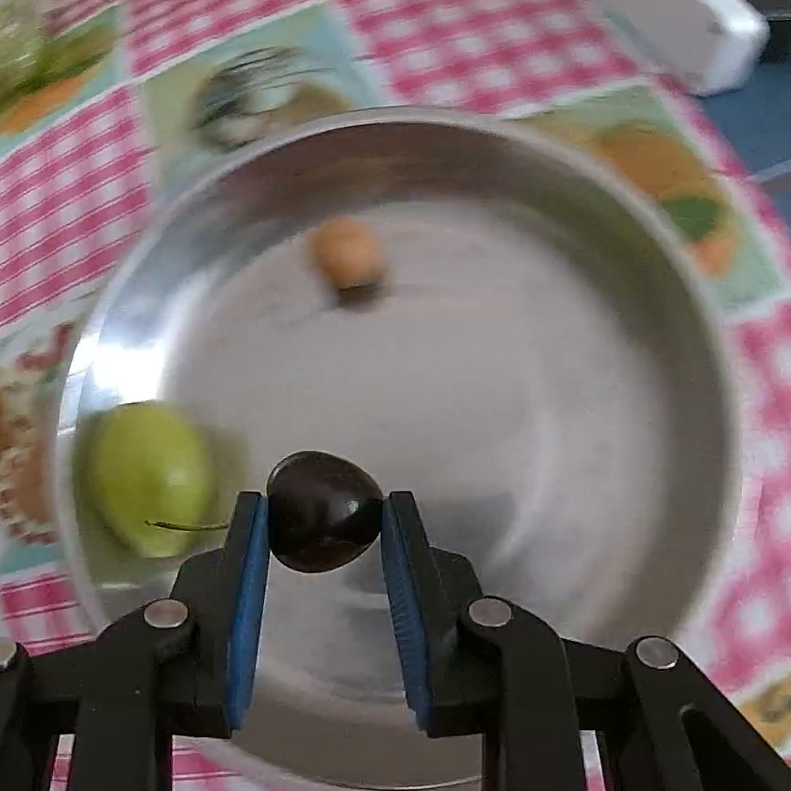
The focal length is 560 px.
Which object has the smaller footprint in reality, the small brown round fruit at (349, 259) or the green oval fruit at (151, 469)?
The small brown round fruit

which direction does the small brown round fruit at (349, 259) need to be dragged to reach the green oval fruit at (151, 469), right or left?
Left

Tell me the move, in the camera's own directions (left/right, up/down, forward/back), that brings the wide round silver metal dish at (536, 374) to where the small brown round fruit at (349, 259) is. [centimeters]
Left: 6.4 centimetres / up: 3.9 centimetres / forward: 0.9 centimetres

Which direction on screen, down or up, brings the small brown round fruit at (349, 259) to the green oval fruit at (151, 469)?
Down

